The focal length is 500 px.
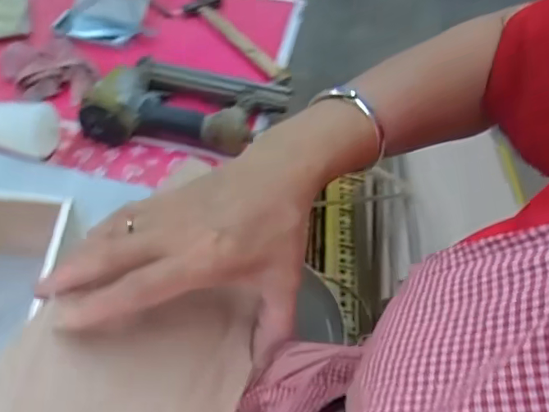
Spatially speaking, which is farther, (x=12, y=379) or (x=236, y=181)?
(x=236, y=181)

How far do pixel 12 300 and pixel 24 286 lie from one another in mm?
17

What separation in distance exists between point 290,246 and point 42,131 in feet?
1.258

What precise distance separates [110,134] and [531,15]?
42.4 cm

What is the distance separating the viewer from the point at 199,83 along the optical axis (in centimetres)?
64.7

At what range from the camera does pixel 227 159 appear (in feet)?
1.977

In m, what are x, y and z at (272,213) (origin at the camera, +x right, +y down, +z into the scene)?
(-0.003, 0.004, 0.308)

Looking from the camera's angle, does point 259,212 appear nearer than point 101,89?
Yes

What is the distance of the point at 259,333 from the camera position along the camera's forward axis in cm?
32.7

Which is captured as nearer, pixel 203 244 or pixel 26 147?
pixel 203 244

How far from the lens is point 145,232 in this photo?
302 mm

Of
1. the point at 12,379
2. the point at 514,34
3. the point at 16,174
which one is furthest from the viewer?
the point at 16,174

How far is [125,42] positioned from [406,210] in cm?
47.7

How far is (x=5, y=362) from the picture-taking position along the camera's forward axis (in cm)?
25.0

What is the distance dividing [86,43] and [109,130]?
23.4 centimetres

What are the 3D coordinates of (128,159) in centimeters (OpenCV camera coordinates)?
(-17.6, -5.6, 58.2)

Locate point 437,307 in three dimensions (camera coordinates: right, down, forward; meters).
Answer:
(0.075, 0.047, 0.263)

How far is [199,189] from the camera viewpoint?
330mm

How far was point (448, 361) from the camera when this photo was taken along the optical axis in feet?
0.784

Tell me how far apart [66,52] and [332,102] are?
0.512 m

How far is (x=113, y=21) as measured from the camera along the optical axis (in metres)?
0.761

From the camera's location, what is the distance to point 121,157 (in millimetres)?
582

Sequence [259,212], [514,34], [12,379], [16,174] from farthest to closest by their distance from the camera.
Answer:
1. [16,174]
2. [514,34]
3. [259,212]
4. [12,379]
